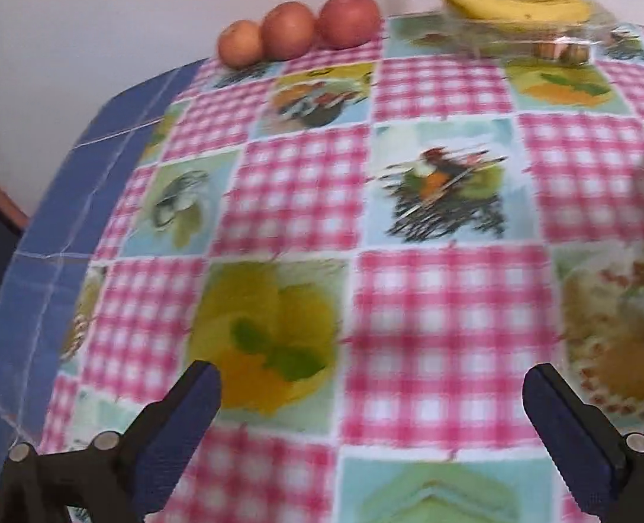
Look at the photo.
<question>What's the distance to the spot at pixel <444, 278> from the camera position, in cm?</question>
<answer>21</answer>
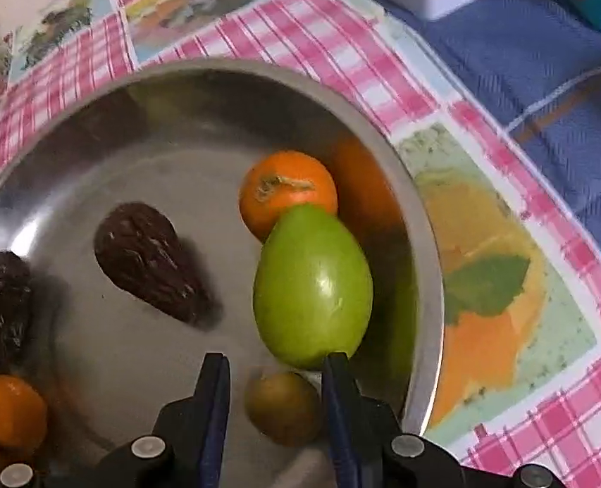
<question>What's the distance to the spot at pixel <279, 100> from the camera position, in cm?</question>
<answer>17</answer>
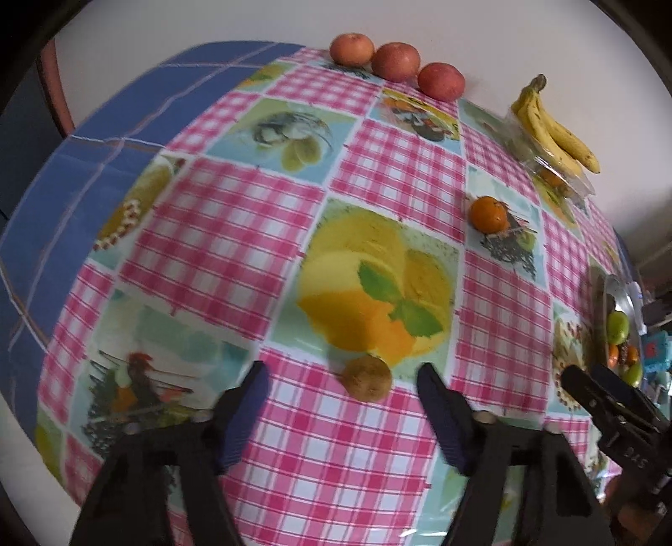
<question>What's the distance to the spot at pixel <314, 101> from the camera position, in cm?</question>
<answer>23</answer>
